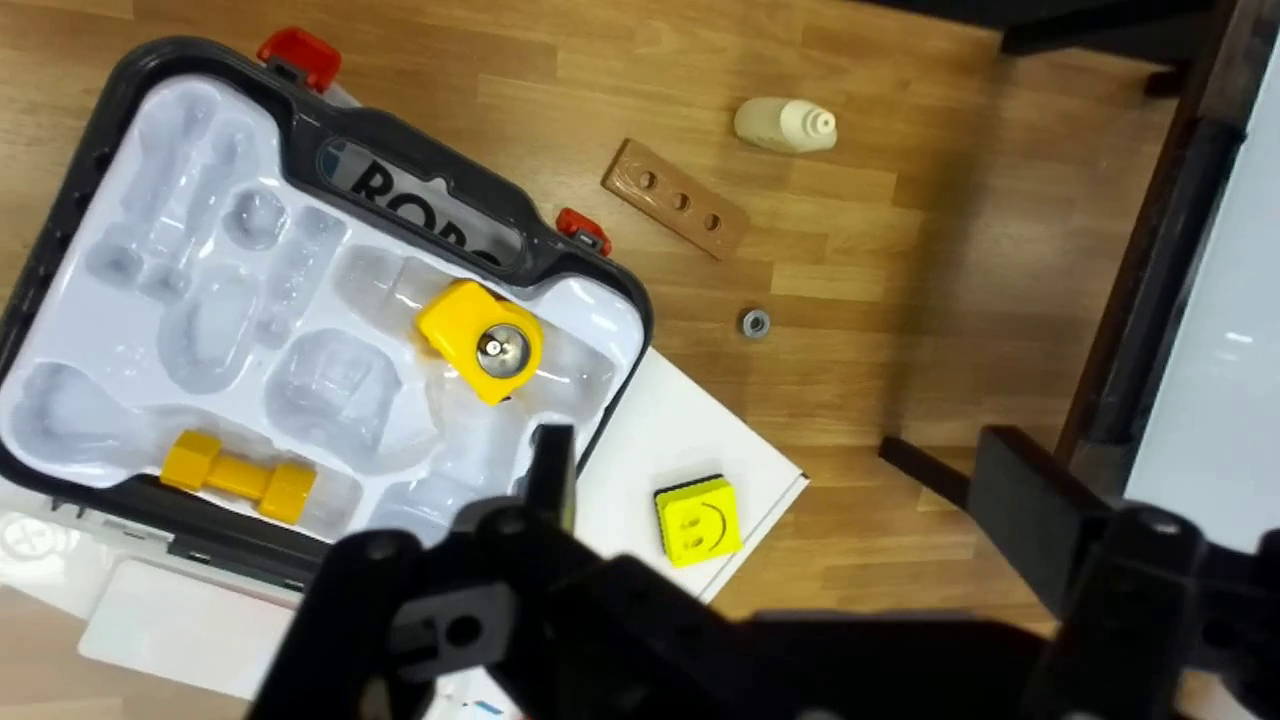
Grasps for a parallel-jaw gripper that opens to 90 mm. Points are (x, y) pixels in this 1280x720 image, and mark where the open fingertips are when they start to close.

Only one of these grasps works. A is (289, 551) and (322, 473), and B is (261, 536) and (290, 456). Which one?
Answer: B

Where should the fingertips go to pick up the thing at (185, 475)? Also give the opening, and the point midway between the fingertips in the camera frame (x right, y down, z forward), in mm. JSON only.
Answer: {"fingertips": [[158, 449], [293, 459]], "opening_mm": 64, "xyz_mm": [-208, 46, 370]}

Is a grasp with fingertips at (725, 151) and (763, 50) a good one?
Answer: No

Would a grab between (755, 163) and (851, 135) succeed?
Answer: No

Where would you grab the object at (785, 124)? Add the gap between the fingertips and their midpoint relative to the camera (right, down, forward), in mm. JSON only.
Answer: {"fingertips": [[790, 161], [813, 92]], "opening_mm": 48, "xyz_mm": [111, -163, 505]}

